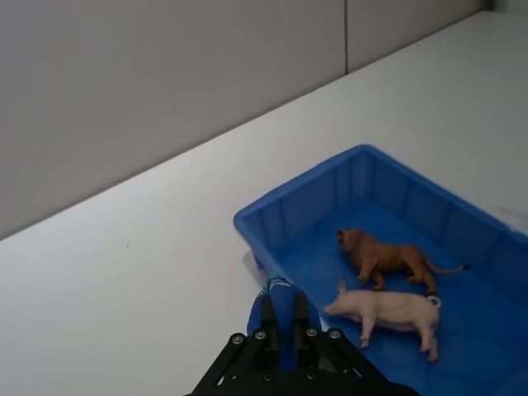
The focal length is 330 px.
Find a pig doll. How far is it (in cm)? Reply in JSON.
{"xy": [391, 309], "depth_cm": 26.6}
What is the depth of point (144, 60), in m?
0.443
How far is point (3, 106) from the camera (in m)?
0.384
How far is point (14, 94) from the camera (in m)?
0.384
